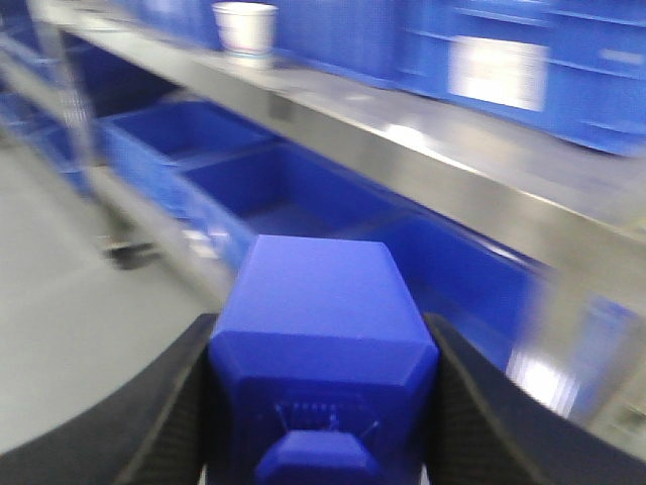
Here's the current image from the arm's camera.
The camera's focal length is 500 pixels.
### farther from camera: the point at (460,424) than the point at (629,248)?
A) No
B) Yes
A

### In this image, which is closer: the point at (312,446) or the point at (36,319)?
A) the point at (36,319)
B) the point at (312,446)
B

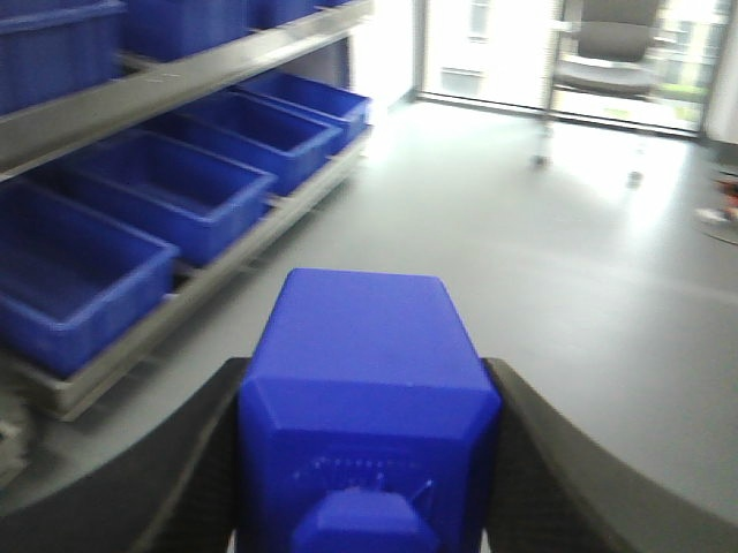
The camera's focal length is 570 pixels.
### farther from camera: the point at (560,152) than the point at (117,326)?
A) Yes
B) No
A

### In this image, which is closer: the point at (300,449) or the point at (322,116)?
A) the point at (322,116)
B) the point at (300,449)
B

